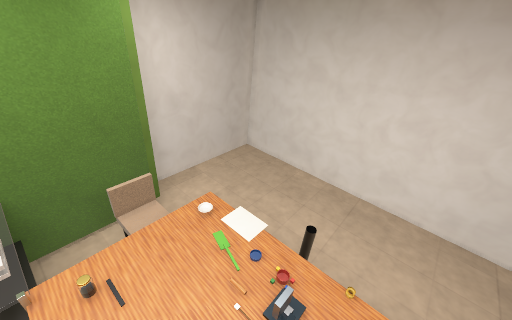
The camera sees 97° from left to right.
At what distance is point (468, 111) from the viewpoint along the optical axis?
2.702 metres

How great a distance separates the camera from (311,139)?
4227 mm

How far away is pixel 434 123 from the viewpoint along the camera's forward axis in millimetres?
2951

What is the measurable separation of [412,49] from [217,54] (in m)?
2.786

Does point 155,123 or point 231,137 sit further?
point 231,137

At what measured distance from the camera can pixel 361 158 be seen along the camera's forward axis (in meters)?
3.732

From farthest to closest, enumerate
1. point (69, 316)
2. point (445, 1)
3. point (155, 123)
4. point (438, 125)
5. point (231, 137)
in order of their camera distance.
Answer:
point (231, 137) > point (155, 123) > point (438, 125) > point (445, 1) > point (69, 316)

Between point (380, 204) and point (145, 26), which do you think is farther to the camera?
point (380, 204)

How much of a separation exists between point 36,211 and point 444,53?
475.9 centimetres

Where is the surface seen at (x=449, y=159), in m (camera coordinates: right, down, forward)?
(2.516, -0.007, 2.975)

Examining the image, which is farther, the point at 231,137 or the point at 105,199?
the point at 231,137

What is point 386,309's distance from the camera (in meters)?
2.396

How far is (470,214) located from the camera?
3.026 meters

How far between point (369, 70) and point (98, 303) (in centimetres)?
385.5

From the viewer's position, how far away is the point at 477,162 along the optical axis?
2803 mm

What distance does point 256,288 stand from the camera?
66.87 inches

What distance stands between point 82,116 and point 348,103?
136.05 inches

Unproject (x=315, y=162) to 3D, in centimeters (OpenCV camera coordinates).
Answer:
(112.8, 4.7, 433.9)

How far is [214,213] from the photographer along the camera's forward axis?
7.610 ft

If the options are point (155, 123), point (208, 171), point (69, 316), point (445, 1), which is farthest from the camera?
point (208, 171)

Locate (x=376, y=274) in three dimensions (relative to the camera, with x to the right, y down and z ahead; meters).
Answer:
(1.442, 1.370, 2.738)

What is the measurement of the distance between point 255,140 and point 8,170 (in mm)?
3883

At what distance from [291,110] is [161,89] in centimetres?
226.3
